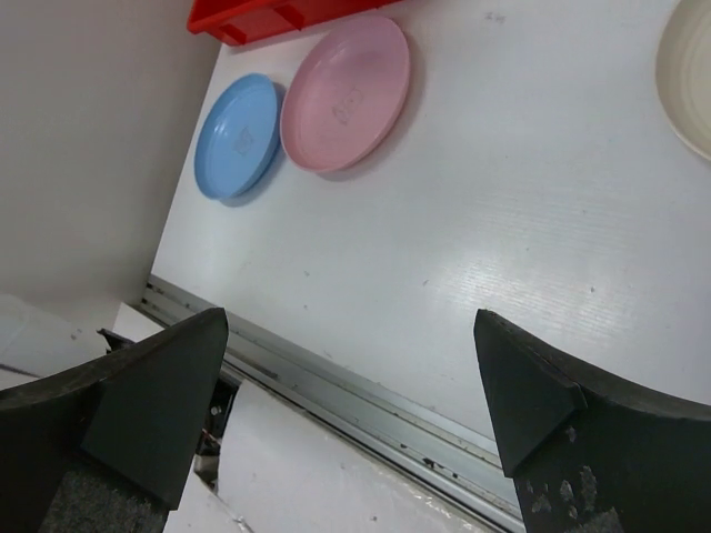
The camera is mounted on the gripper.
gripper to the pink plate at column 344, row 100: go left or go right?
left
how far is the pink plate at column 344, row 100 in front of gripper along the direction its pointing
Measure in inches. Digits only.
17
